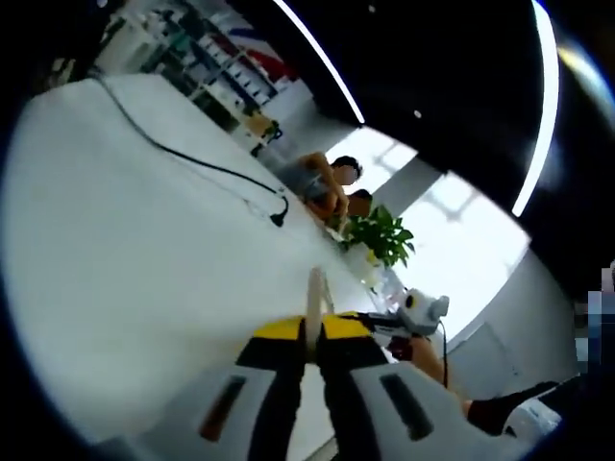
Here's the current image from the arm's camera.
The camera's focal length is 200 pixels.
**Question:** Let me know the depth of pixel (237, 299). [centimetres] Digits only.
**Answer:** 18.3

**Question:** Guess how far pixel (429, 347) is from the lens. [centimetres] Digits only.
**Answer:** 26.1

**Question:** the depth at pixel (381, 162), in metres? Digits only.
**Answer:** 3.334

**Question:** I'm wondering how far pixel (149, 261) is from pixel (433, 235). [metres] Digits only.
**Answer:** 2.809

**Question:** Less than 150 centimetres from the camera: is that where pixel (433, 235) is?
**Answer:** Nope

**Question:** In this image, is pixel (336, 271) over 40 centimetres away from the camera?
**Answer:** Yep

